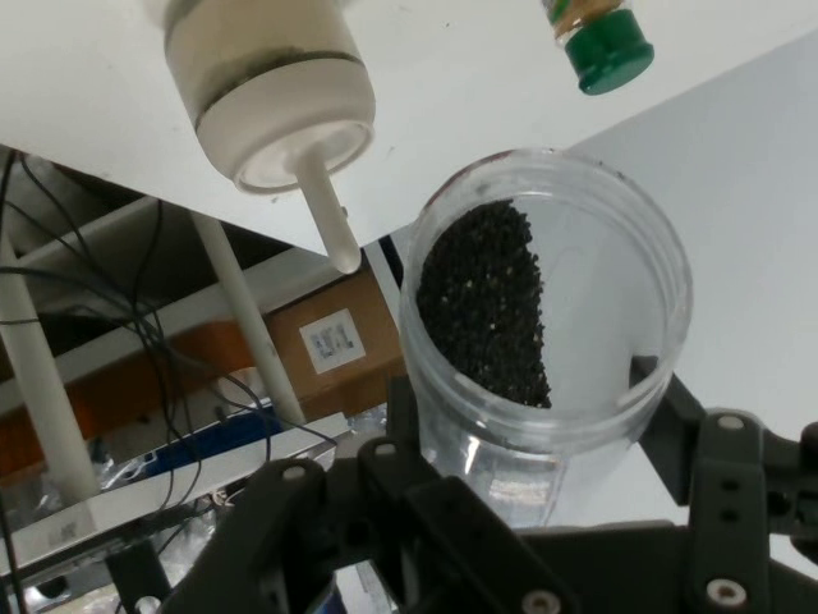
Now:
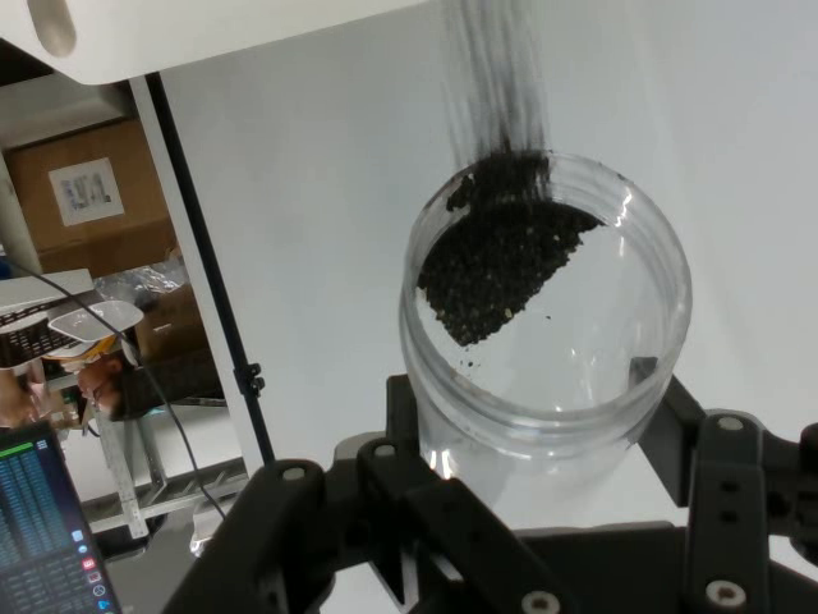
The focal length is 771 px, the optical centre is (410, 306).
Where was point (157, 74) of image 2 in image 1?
[388, 237]
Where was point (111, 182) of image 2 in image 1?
[352, 329]
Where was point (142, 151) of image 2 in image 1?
[375, 297]
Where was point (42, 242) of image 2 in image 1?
[301, 391]
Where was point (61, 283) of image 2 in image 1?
[321, 429]
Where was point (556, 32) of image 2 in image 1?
[766, 116]
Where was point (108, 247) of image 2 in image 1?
[355, 388]
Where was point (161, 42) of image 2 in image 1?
[392, 211]
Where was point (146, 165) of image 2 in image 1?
[380, 309]
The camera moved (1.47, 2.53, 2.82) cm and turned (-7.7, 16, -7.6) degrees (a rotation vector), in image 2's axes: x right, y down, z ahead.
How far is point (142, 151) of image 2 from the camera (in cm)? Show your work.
Same point in image 1: (375, 297)
Lens distortion: small
With the camera's turn undone = (375, 297) rotated by (7.7, -16, 7.6) degrees = (158, 169)
Disparity in y = 169 - 151 = 18 px
Pixels from centre = 169 - 306 = -137 px
Depth = (focal length × move down - pixels from centre × move ahead) / disparity = (771 × 2.53 - (-137) × 2.82) / 18 = (1950.63 - (-386.34)) / 18 = 2336.97 / 18 = 129.8 cm
